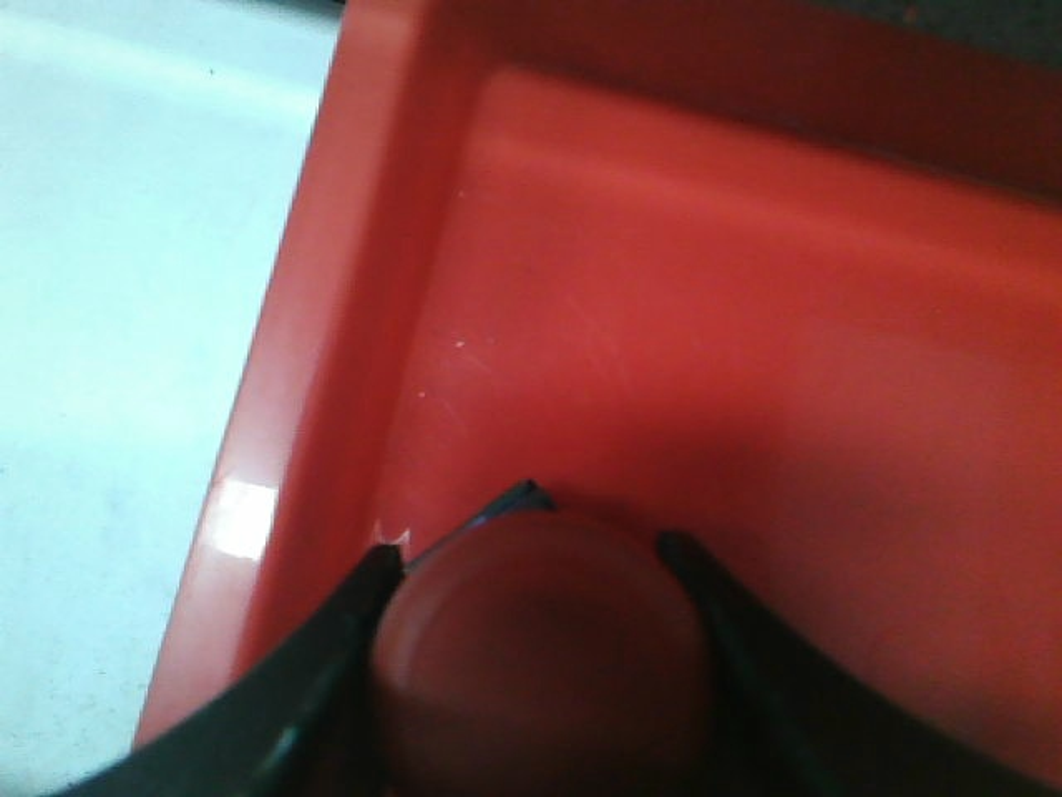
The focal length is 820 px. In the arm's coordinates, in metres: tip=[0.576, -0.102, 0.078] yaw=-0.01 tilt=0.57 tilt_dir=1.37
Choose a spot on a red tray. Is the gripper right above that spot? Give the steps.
Red tray: at (606, 256)
Going straight down, the gripper lands at: (546, 604)
Error right in the picture ≈ 0.020 m
Error up in the picture ≈ 0.067 m
Picture right, in the arm's axes = (cos(yaw), sin(yaw)) = (cos(-0.01), sin(-0.01)) = (1.000, -0.010)
Picture up, in the arm's axes = (-sin(yaw), cos(yaw)) = (0.010, 1.000)
Move = error right × picture right + error up × picture up = 0.020 × (1.000, -0.010) + 0.067 × (0.010, 1.000) = (0.021, 0.067) m
New position = tip + move = (0.576, -0.102) + (0.021, 0.067) = (0.597, -0.035) m
Distance to move = √(0.021² + 0.067²) = 0.070 m
Lined up (within 0.02 m)? 0.070 ≥ 0.02, so no
